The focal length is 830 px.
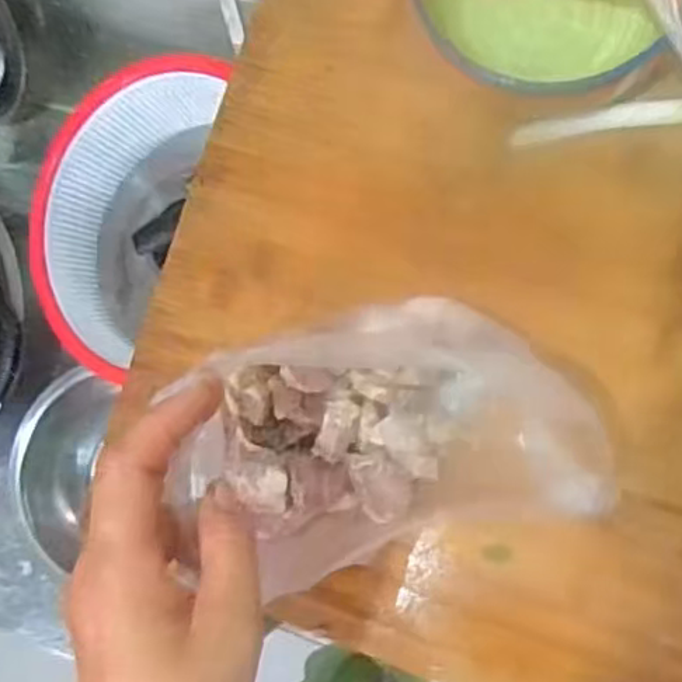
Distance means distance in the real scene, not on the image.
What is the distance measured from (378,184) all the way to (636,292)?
0.495 ft

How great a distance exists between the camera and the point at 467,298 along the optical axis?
0.460m

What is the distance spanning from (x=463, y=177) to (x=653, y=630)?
0.259m

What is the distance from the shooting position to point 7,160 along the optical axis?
0.906 metres

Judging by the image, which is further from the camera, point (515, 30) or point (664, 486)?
point (515, 30)

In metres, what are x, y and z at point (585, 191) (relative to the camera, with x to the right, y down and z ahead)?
(0.130, -0.077, 0.453)

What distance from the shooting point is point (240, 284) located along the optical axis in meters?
0.475

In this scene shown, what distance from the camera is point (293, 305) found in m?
0.473

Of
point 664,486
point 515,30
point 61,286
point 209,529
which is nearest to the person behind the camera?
point 209,529

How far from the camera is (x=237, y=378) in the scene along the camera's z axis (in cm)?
41.2

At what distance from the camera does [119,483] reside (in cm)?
26.6

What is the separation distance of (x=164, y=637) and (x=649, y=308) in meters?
0.297

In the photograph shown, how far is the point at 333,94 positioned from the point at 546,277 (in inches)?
6.14

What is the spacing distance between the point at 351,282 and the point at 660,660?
25.7 cm

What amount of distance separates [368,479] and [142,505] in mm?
157

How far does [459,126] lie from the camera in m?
0.472

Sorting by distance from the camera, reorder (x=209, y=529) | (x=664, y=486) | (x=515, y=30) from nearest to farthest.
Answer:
(x=209, y=529), (x=664, y=486), (x=515, y=30)

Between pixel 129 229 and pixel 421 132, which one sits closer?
pixel 421 132

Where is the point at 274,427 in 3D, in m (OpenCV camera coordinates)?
(-0.035, 0.046, 0.431)

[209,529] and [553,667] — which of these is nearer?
[209,529]

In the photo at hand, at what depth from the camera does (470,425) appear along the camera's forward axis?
41.7 centimetres

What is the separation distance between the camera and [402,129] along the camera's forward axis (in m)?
0.477

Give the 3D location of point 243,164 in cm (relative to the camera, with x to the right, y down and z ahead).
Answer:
(-5.5, -9.6, 48.3)
